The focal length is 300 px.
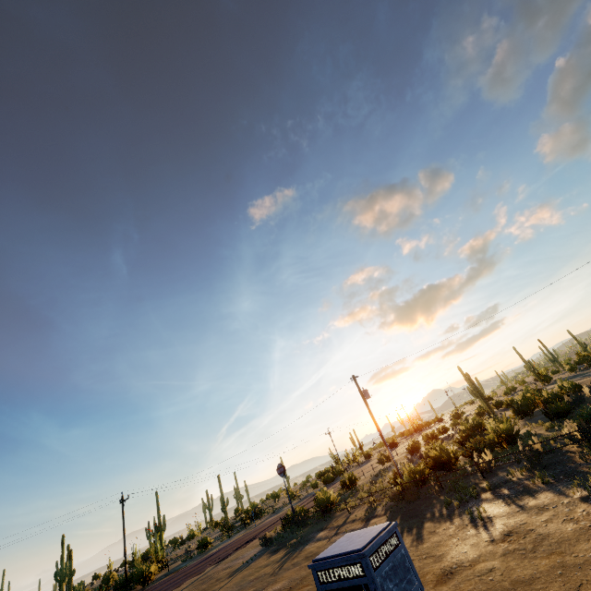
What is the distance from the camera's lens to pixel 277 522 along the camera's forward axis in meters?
31.1

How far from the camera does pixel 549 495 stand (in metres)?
10.6

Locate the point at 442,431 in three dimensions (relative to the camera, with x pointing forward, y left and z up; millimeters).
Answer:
(46312, -23084, -21347)

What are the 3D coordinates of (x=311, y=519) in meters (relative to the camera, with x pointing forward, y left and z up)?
(25.03, -1.37, -18.97)

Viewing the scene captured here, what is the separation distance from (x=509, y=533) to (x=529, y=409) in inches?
1006

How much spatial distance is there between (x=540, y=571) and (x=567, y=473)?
711 centimetres

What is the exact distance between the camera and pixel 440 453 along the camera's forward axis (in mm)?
20812

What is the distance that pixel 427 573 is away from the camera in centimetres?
888

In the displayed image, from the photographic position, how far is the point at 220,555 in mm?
26016

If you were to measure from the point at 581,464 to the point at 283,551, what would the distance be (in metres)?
16.5

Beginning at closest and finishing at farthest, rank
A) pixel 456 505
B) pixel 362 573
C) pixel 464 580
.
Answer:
pixel 362 573, pixel 464 580, pixel 456 505

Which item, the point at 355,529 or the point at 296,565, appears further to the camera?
the point at 355,529

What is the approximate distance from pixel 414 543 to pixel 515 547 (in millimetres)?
4298

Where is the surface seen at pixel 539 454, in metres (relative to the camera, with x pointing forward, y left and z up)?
(14.29, -11.81, -7.70)

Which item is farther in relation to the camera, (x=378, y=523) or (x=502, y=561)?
(x=378, y=523)

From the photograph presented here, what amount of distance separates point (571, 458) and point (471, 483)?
492 cm

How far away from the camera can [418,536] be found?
1183cm

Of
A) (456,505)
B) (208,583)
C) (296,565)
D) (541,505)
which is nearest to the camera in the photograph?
(541,505)

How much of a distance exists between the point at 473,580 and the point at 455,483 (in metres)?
11.5

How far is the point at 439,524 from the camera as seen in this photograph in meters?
12.2

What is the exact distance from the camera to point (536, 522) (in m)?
9.15

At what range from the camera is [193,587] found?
19.0 metres

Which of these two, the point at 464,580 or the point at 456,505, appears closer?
the point at 464,580
